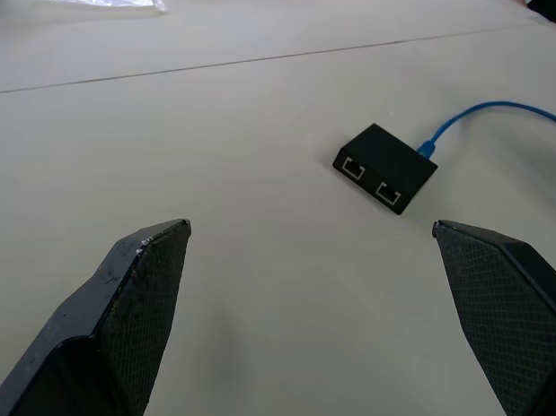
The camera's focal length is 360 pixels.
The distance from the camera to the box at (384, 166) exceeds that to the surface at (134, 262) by 6 inches.
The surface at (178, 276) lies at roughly 4 inches from the camera.
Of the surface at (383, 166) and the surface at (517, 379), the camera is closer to the surface at (517, 379).
